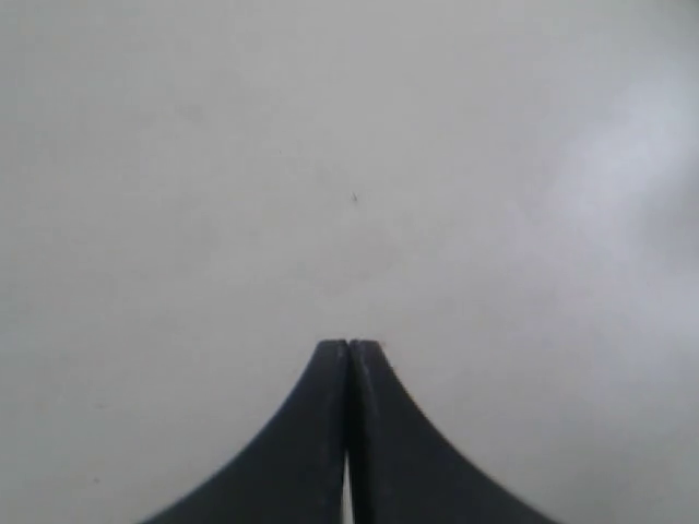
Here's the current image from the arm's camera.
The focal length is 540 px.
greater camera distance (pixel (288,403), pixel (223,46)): pixel (223,46)
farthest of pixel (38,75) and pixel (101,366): pixel (38,75)
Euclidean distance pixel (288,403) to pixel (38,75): 380 millimetres
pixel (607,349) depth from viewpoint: 374 millimetres
